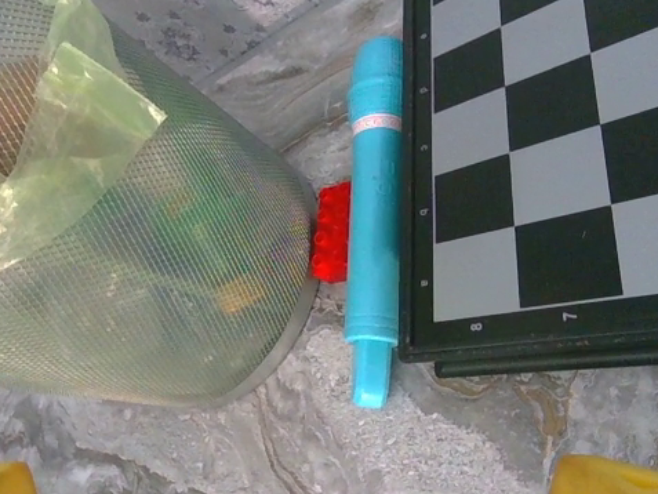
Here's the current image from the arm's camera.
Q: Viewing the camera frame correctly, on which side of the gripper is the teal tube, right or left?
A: right
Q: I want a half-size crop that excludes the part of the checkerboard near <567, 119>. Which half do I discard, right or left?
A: right
